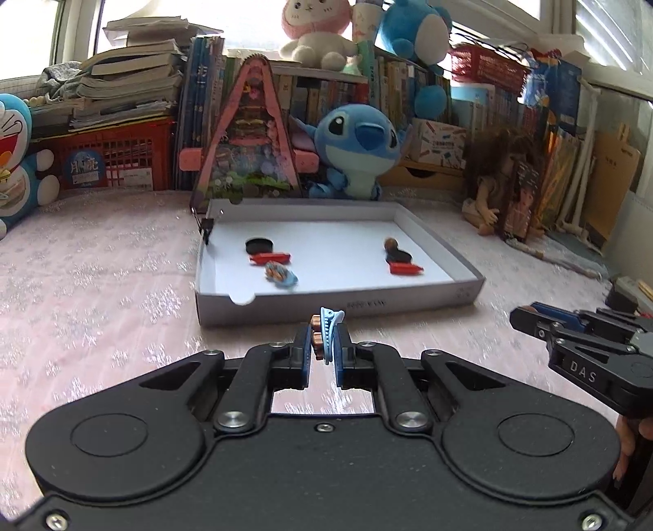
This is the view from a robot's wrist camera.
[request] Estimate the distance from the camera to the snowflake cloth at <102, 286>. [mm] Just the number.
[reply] 257
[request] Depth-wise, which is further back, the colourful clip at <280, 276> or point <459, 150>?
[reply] point <459, 150>
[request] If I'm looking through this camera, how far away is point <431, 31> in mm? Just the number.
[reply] 512
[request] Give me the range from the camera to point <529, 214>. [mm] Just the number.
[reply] 534
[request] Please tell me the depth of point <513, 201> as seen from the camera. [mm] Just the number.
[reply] 523
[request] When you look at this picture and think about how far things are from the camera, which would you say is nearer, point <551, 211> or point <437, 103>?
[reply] point <437, 103>
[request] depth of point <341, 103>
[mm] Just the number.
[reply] 558
